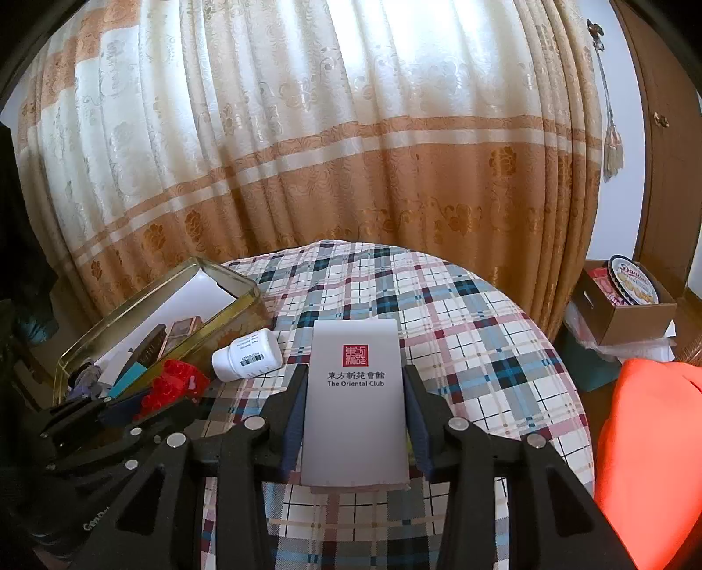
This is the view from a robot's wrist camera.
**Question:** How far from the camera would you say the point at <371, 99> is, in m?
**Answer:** 0.433 meters.

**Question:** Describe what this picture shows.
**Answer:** A black gripper is at a white box labelled The Oriental Club, in front of a round table with a plaid cloth, with a white bottle and a gold-sided box of odds and ends nearby and tan and cream curtains behind.

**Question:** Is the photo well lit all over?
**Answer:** No, the curtain area is bright, but the left edge and the lower left are quite dark.

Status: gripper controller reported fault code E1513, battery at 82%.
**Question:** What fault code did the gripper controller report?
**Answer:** It reported fault code E1513.

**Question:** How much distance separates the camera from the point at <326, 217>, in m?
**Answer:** 0.553 meters.

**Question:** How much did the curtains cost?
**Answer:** I can't tell the price of the curtains from a photo.

